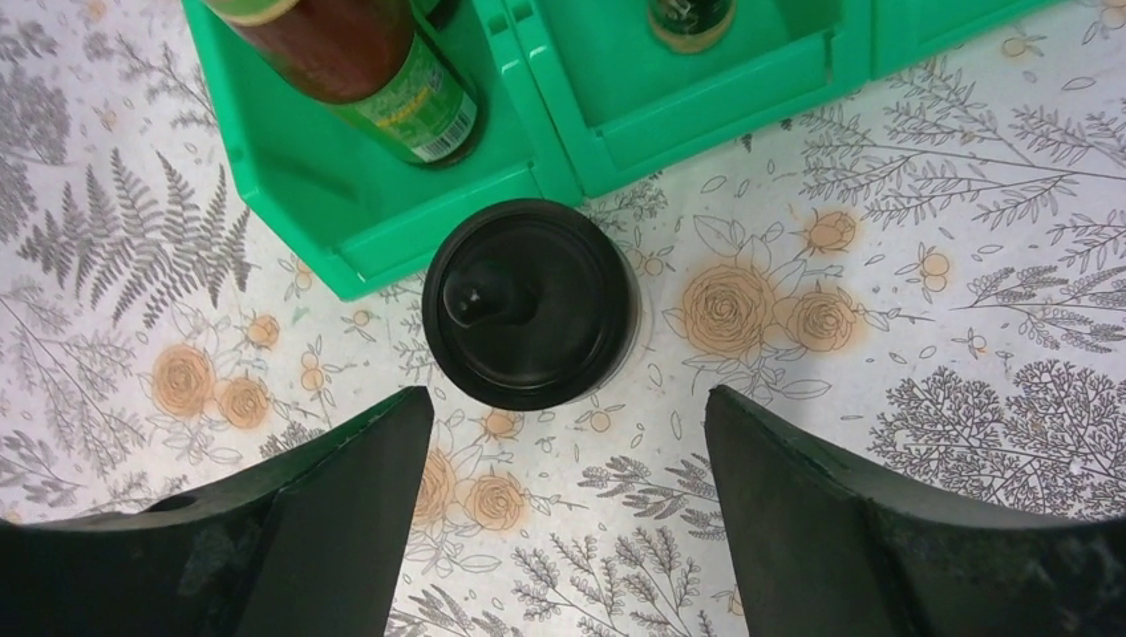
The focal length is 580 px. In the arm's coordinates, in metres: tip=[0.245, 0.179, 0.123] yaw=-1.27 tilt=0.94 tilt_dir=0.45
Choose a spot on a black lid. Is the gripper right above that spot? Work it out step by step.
Black lid: at (529, 305)
Going straight down, the gripper lands at: (573, 392)
Offset right in the picture ≈ -0.008 m
Offset up in the picture ≈ 0.024 m
Picture right, in the arm's axes = (cos(yaw), sin(yaw)) = (cos(-1.27), sin(-1.27)) = (0.296, -0.955)
Picture up, in the arm's axes = (-sin(yaw), cos(yaw)) = (0.955, 0.296)
Move = offset right * picture right + offset up * picture up = -0.008 * (0.296, -0.955) + 0.024 * (0.955, 0.296) = (0.021, 0.015) m
New position = tip + move = (0.245, 0.179) + (0.021, 0.015) = (0.266, 0.194) m
Length of the move = sqrt(0.021^2 + 0.015^2) = 0.026 m
Lined up (within 0.02 m)? 0.026 >= 0.02, so no
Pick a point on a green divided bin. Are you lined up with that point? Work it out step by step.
Green divided bin: at (361, 211)
Going straight down, the gripper lands at: (573, 392)
Offset right in the picture ≈ -0.126 m
Offset up in the picture ≈ 0.081 m
Picture right, in the arm's axes = (cos(yaw), sin(yaw)) = (cos(-1.27), sin(-1.27)) = (0.296, -0.955)
Picture up, in the arm's axes = (-sin(yaw), cos(yaw)) = (0.955, 0.296)
Move = offset right * picture right + offset up * picture up = -0.126 * (0.296, -0.955) + 0.081 * (0.955, 0.296) = (0.040, 0.144) m
New position = tip + move = (0.245, 0.179) + (0.040, 0.144) = (0.285, 0.323) m
Length of the move = sqrt(0.040^2 + 0.144^2) = 0.149 m
Lined up (within 0.02 m)? 0.149 >= 0.02, so no
